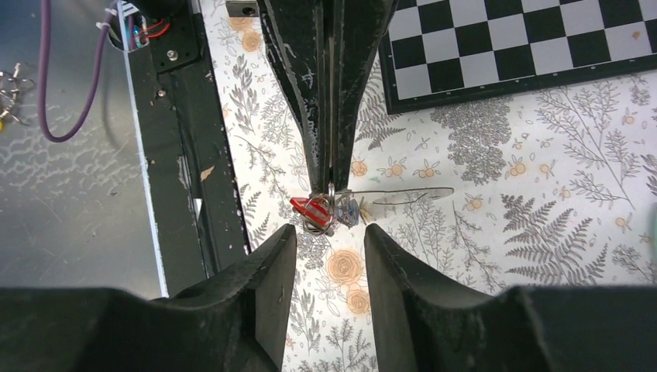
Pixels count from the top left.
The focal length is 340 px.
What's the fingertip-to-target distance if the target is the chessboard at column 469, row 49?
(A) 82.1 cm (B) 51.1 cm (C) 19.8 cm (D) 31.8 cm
(D) 31.8 cm
